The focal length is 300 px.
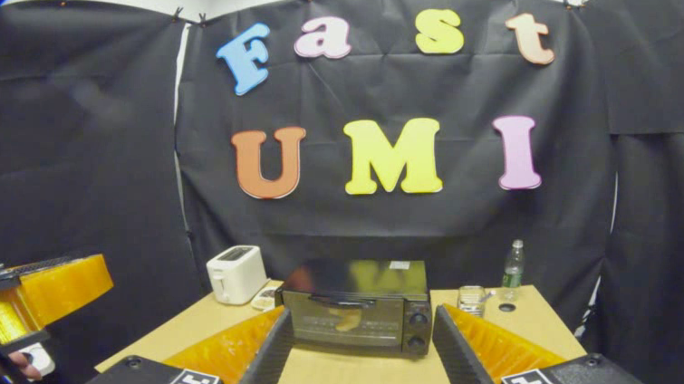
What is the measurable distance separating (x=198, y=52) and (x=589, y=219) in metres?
1.847

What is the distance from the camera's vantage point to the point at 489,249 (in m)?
0.964

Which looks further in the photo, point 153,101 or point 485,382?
point 153,101

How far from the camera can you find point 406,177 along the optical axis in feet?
3.379

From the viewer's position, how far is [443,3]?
93.4 centimetres

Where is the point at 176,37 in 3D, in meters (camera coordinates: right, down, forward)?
(-0.765, -0.796, 0.975)

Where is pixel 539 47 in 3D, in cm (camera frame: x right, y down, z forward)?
(81.4, -70.6, 86.3)

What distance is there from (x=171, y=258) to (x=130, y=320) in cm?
39.5

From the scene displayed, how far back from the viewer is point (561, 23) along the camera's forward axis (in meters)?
0.798

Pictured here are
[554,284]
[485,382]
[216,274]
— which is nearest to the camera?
[485,382]

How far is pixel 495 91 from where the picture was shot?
0.939 m

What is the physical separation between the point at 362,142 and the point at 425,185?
289 mm

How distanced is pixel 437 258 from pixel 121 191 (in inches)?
49.71

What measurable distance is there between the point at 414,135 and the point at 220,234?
90.8cm

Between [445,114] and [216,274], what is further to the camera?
[445,114]

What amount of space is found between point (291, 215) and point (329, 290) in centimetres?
55.5

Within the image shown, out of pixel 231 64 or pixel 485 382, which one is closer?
pixel 485 382

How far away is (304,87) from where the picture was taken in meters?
1.065

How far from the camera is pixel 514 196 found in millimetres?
936

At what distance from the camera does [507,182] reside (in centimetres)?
93.5

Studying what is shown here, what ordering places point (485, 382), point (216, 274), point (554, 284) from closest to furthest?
point (485, 382) < point (216, 274) < point (554, 284)

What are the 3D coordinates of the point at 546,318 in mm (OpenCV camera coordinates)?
(587, 413, 608)

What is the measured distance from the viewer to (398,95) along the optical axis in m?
1.023
